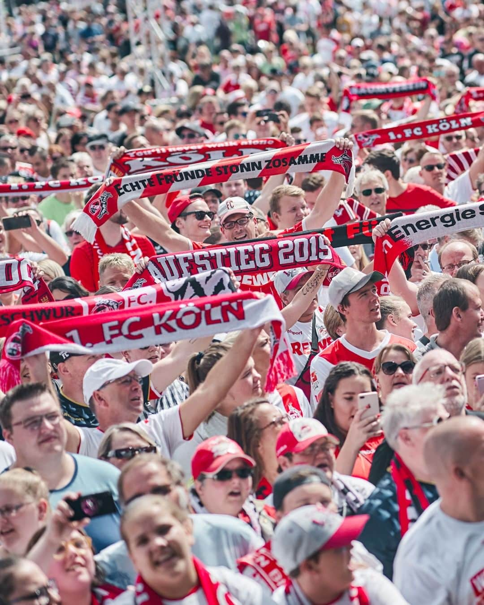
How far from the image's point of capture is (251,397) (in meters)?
10.4

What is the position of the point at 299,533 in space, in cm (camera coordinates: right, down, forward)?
(18, 73, 688)

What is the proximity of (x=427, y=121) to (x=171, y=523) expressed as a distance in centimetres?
1315

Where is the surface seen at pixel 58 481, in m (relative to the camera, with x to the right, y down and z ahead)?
(-0.73, 0.71, 8.75)

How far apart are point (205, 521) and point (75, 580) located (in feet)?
2.88

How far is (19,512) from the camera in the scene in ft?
25.3

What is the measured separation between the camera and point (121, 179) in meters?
15.2

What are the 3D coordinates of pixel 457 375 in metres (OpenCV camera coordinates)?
(0.93, 0.32, 9.44)

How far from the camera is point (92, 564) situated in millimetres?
7402

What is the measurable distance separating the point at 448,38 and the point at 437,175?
25.6 m

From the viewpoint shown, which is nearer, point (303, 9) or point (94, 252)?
point (94, 252)

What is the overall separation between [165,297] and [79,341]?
5.59 ft

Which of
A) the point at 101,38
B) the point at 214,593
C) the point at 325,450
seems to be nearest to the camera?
the point at 214,593

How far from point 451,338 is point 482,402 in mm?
2125

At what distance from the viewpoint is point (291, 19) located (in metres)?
49.2

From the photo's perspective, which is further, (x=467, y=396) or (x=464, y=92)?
(x=464, y=92)

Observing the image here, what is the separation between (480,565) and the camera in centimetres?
697

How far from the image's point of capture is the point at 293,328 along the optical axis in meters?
13.6

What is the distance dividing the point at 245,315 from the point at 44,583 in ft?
12.4

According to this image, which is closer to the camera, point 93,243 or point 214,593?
point 214,593

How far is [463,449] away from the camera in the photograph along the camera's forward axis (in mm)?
7187

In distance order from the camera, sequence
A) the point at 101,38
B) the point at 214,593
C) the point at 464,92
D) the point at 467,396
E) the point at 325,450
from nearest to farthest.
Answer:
the point at 214,593
the point at 325,450
the point at 467,396
the point at 464,92
the point at 101,38

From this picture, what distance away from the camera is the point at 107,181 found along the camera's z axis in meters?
15.2
